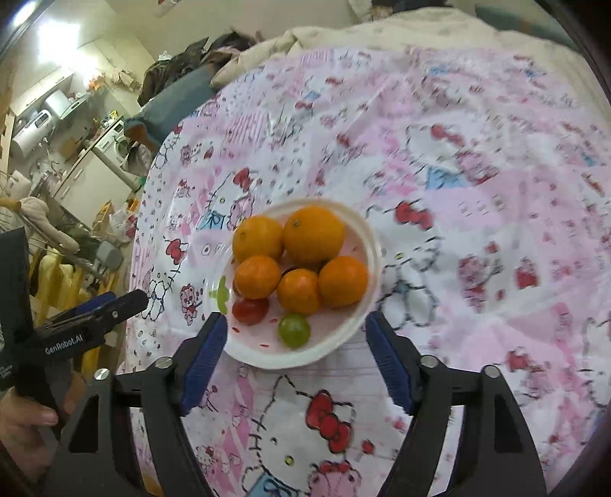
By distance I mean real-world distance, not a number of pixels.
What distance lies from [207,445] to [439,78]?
26.98 inches

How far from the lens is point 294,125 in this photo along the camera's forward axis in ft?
1.31

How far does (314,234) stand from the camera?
0.717 ft

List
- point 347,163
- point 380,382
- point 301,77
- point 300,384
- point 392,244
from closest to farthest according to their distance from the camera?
point 380,382, point 300,384, point 392,244, point 347,163, point 301,77

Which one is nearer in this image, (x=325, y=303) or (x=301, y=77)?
(x=325, y=303)

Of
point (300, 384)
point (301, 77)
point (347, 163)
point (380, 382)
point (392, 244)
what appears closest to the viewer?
point (380, 382)

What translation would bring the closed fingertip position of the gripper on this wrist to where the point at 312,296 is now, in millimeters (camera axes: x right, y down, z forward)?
(13, 0, 76)

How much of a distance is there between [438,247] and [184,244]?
13.16 inches

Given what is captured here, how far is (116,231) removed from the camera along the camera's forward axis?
60.69 inches

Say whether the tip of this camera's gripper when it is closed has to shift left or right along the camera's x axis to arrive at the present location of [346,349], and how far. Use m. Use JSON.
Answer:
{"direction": "right", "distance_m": 0.041}

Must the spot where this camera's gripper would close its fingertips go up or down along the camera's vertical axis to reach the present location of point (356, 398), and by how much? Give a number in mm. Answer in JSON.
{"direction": "down", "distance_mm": 79}

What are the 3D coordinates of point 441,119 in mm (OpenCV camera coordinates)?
(218, -202, 261)

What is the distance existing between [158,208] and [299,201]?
337 mm

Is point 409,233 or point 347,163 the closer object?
point 409,233

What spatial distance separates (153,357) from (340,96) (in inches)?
21.16

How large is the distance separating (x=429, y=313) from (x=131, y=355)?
376 mm

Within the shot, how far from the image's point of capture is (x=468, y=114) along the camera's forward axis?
0.24 m

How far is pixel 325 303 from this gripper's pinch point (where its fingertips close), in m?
0.10

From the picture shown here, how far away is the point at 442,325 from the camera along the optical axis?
0.16 m

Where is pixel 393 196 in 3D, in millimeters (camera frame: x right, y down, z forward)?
(108, -65, 242)

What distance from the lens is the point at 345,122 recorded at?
335mm

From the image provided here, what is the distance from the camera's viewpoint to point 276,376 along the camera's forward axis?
20.4cm

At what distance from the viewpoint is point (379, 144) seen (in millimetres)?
298

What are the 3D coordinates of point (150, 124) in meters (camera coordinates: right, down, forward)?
(-0.334, -0.299, 0.402)

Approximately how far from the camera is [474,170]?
0.675ft

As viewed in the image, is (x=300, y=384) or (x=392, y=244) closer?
(x=300, y=384)

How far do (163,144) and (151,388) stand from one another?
0.54 meters
